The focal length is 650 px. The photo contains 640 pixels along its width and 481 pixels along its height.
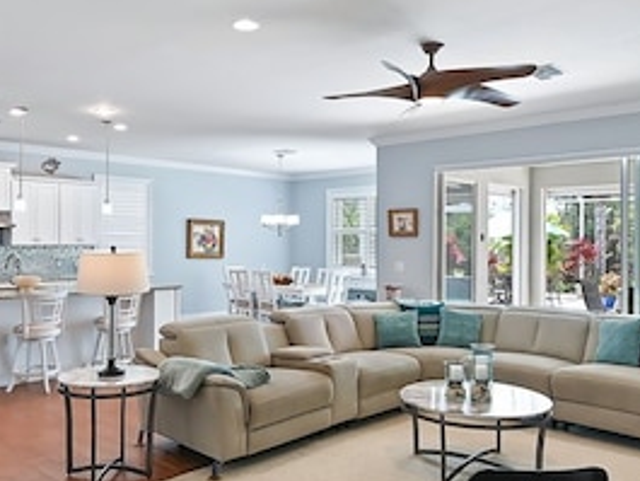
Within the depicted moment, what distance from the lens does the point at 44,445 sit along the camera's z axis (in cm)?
434

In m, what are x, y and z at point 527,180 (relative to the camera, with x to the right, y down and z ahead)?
(2.74, -0.81, 8.83)

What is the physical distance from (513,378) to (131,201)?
665 centimetres

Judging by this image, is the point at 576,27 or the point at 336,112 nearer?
the point at 576,27

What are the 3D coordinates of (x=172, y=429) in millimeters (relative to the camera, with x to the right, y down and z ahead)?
(-959, 1211, 4165)

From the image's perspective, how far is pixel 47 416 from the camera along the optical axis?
16.6ft

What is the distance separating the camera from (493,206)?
8.46 meters

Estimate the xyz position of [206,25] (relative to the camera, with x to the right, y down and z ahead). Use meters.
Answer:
(-0.69, -1.29, 3.88)

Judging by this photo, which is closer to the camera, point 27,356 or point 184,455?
point 184,455

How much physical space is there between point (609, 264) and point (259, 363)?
5.07m

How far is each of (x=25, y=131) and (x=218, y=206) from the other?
4089mm

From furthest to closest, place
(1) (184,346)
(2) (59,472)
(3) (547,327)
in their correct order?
(3) (547,327) → (1) (184,346) → (2) (59,472)

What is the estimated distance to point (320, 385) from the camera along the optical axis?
14.7ft

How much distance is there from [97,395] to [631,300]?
17.4 feet

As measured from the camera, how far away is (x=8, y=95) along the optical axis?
5.70m

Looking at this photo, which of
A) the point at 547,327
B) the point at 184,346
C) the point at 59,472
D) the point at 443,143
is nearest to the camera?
the point at 59,472

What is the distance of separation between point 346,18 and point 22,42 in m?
2.15

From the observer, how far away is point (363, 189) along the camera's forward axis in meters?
11.4

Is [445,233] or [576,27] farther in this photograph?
[445,233]

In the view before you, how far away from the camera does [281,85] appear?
540 centimetres

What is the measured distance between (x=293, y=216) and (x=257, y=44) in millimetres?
7234

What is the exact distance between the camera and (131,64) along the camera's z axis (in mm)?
4726

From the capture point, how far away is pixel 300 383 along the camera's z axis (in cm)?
438
